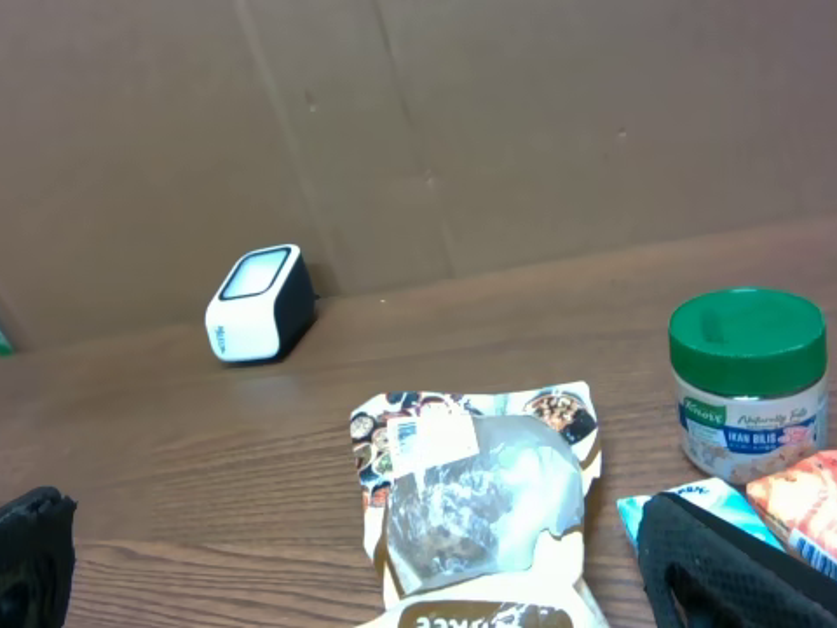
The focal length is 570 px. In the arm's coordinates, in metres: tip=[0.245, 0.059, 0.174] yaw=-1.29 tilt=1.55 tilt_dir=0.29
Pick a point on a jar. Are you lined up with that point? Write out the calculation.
Jar: at (748, 348)
Where the gripper would land if it went straight down: below the image
Error right in the image ≈ 0.148 m
Error up in the image ≈ 0.157 m
Image right, in the arm's axes = (cos(yaw), sin(yaw)) = (cos(-1.29), sin(-1.29)) = (0.277, -0.961)
Image up, in the arm's axes = (-sin(yaw), cos(yaw)) = (0.961, 0.277)
Move = error right · image right + error up · image up = 0.148 · (0.277, -0.961) + 0.157 · (0.961, 0.277) = (0.192, -0.099) m
New position = tip + move = (0.245, 0.059) + (0.192, -0.099) = (0.437, -0.040) m
Distance to move = √(0.192² + (-0.099)²) = 0.216 m
Lined up (within 0.02 m)? 0.216 ≥ 0.02, so no
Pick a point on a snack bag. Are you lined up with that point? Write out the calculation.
Snack bag: at (473, 478)
Where the gripper would land if it went straight down: below the image
Error right in the image ≈ 0.010 m
Error up in the image ≈ 0.154 m
Image right, in the arm's axes = (cos(yaw), sin(yaw)) = (cos(-1.29), sin(-1.29)) = (0.277, -0.961)
Image up, in the arm's axes = (-sin(yaw), cos(yaw)) = (0.961, 0.277)
Move = error right · image right + error up · image up = 0.010 · (0.277, -0.961) + 0.154 · (0.961, 0.277) = (0.151, 0.033) m
New position = tip + move = (0.245, 0.059) + (0.151, 0.033) = (0.396, 0.092) m
Distance to move = √(0.151² + 0.033²) = 0.155 m
Lined up (within 0.02 m)? 0.155 ≥ 0.02, so no
